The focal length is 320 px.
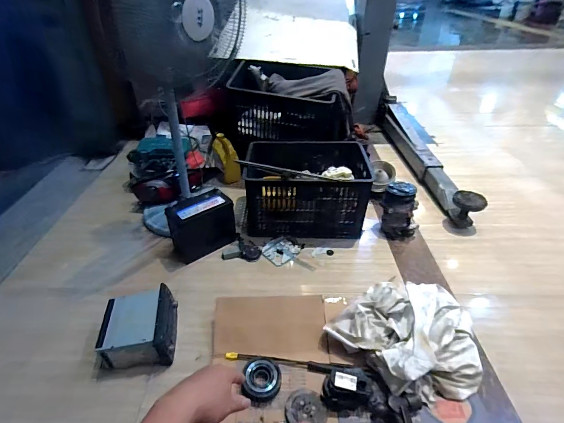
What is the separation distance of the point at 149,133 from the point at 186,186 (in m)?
0.72

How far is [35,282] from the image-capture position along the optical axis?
3.886 feet

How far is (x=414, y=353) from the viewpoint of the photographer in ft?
2.82

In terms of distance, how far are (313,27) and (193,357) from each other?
201.4cm

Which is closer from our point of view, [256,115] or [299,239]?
[299,239]

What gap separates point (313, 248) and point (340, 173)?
1.056 ft

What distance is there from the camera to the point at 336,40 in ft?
6.42

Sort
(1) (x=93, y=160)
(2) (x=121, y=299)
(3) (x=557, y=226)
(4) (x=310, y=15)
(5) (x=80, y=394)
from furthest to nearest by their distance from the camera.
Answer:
(4) (x=310, y=15) > (1) (x=93, y=160) > (3) (x=557, y=226) > (2) (x=121, y=299) > (5) (x=80, y=394)

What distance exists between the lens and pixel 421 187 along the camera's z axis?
1.71 m

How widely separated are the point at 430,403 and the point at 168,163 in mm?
1437

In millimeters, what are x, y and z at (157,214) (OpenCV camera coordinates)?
(-566, 14, 1445)

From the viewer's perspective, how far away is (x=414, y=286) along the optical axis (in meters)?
1.07

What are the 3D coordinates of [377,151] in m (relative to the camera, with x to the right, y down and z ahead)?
(0.598, -0.379, 2.082)

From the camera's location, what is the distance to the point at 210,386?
0.41 m

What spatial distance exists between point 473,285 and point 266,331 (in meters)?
0.77

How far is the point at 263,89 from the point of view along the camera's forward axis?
64.08 inches

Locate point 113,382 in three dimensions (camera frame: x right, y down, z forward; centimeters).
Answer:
(-46.5, 46.9, 86.8)

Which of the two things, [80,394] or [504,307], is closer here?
[80,394]

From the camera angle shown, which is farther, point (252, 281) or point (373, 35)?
point (373, 35)

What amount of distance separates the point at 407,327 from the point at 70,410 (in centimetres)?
92.4

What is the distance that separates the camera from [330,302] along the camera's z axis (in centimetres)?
102.2

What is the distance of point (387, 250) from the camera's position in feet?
4.39

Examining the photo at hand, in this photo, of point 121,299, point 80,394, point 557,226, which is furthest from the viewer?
point 557,226
